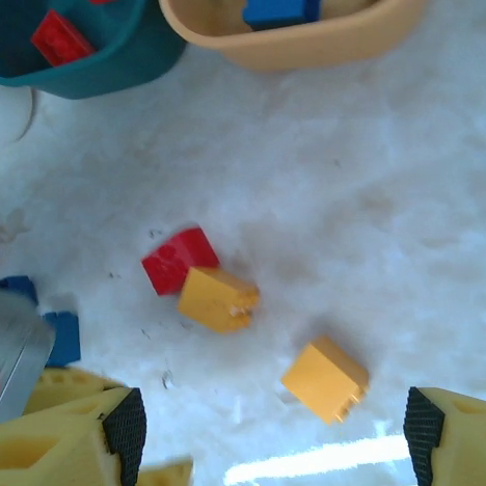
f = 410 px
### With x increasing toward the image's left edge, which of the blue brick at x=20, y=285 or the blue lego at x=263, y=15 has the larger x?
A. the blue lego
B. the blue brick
B

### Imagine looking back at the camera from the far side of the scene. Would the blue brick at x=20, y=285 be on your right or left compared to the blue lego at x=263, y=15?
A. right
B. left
A

